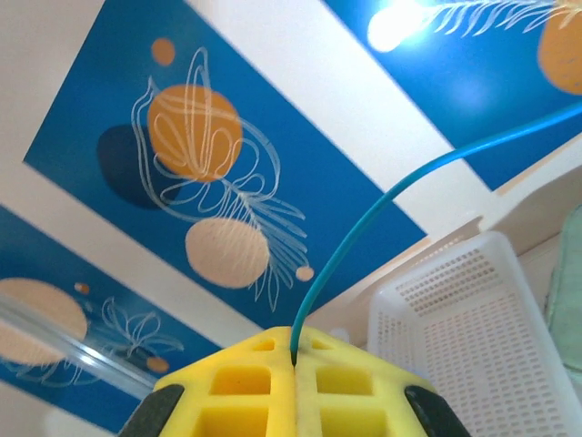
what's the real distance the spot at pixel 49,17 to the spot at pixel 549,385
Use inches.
33.2 in.

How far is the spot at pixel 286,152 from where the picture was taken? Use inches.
22.8 in.

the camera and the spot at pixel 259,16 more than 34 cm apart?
Yep.

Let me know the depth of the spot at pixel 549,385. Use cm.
45.3 cm.

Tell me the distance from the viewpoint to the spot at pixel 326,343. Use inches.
3.2 in.

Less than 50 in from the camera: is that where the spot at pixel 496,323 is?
Yep.

